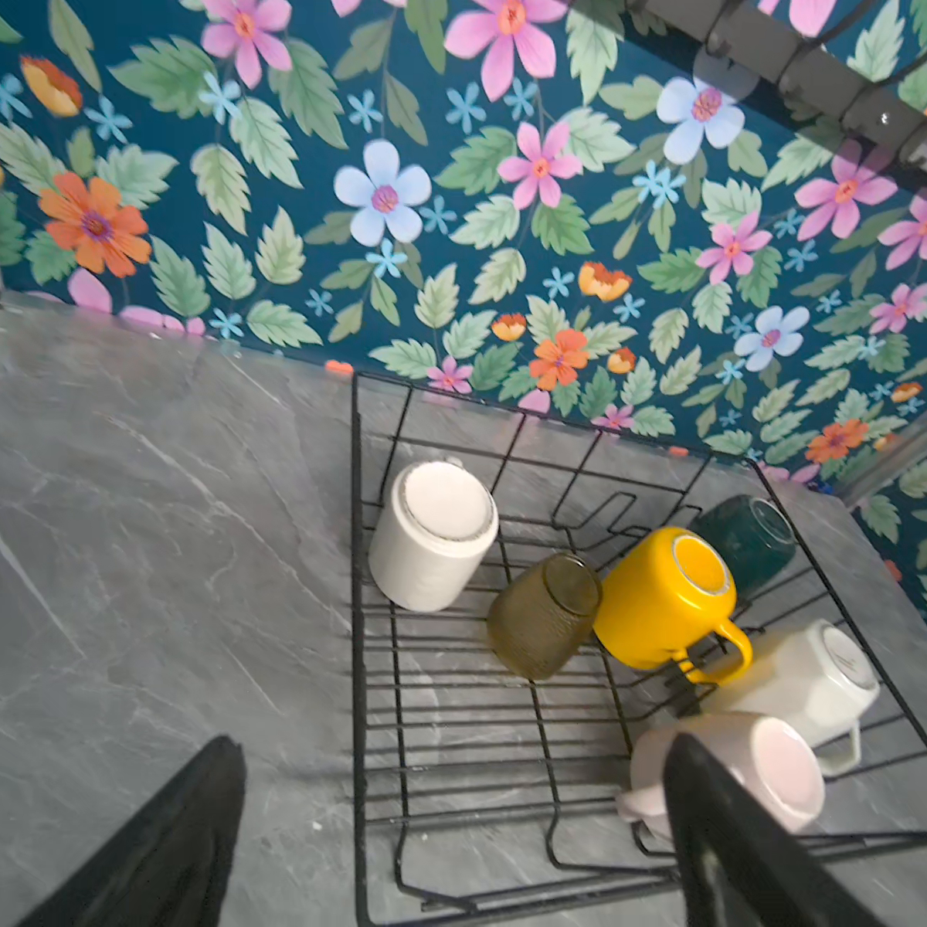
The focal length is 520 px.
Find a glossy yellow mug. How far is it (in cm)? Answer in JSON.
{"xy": [670, 590], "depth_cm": 38.9}
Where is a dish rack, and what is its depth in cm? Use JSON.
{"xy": [490, 758], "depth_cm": 37.8}
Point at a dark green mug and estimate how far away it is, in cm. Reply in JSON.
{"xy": [747, 529], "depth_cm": 44.8}
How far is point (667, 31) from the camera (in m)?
0.423
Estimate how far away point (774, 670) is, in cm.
38.8
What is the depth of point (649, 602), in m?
0.401
